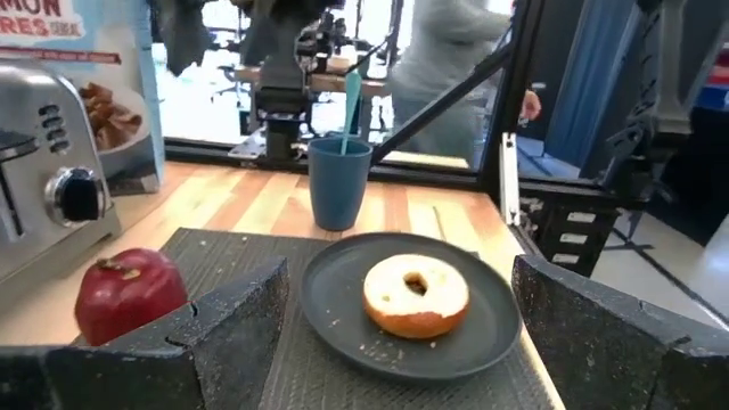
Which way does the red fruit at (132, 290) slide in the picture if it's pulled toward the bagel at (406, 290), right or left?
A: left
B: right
B
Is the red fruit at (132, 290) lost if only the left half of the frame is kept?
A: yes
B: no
B
